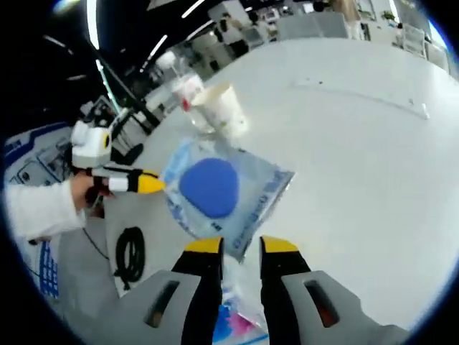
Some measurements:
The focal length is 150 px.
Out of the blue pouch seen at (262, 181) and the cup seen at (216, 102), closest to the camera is the blue pouch.
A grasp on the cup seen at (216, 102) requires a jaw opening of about 2 inches.
